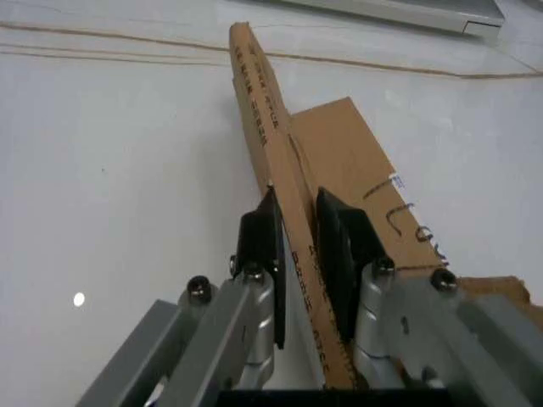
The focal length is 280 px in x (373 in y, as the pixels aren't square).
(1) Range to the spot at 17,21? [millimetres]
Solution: 243
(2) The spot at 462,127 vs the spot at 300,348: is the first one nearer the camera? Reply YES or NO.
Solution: NO.
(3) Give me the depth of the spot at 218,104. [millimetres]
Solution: 206
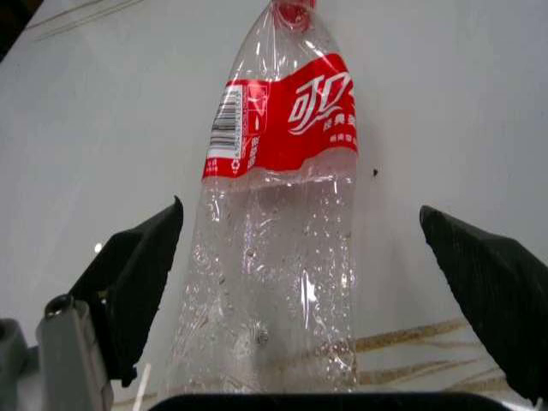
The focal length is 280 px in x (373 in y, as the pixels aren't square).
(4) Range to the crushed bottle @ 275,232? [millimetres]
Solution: 154
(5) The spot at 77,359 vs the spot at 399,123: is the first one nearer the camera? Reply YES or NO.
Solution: YES.
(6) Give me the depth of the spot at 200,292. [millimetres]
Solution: 155
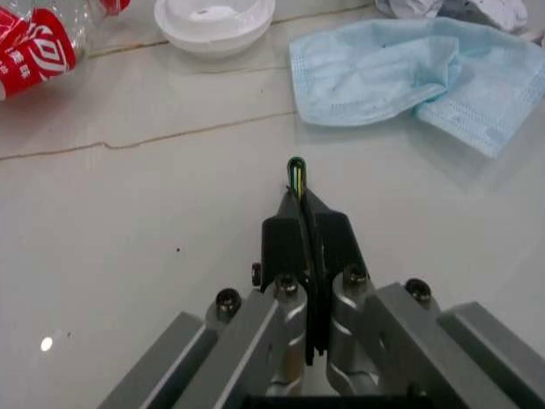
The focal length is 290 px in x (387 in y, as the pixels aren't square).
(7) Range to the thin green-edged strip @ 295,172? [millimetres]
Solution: 136
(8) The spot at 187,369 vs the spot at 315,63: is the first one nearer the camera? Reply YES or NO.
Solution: YES.
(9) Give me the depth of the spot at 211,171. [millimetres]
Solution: 153
